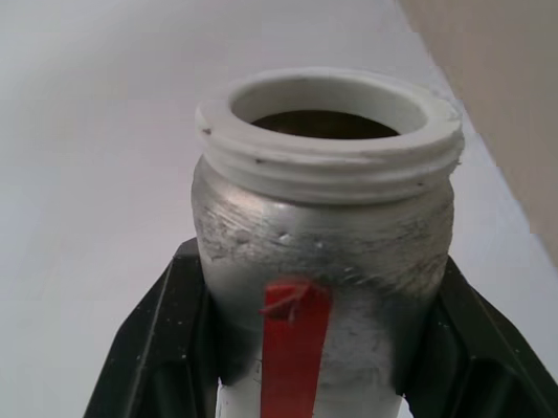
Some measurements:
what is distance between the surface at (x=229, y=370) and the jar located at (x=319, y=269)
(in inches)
1.2 inches

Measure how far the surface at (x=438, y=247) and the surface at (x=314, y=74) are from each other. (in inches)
1.4 inches

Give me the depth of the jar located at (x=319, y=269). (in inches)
2.2 inches

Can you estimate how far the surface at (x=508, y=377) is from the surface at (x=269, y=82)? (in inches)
2.3 inches

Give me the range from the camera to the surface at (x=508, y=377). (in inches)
2.4 inches

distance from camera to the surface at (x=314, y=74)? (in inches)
2.8 inches

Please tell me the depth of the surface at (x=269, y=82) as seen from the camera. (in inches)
2.7 inches

